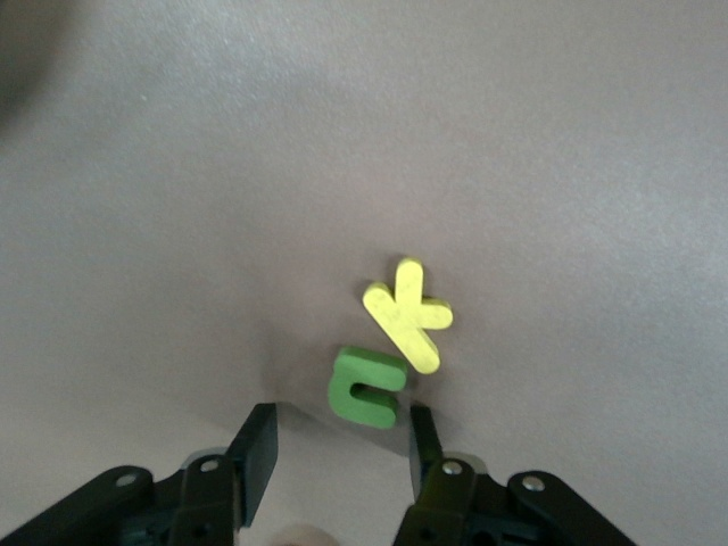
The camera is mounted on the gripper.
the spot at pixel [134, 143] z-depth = 5.7 inches.
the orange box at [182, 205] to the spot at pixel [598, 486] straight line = Not in frame.
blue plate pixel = Blue plate not found.
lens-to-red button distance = Can't see any red button.
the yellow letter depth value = 5.5 inches.
